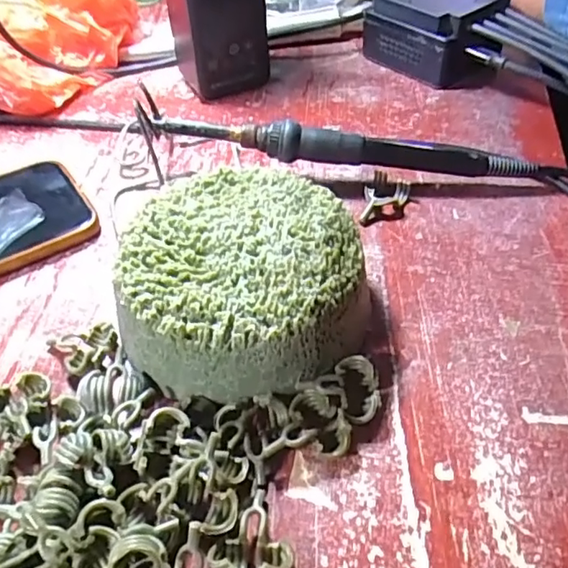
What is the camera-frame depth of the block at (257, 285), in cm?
24.2
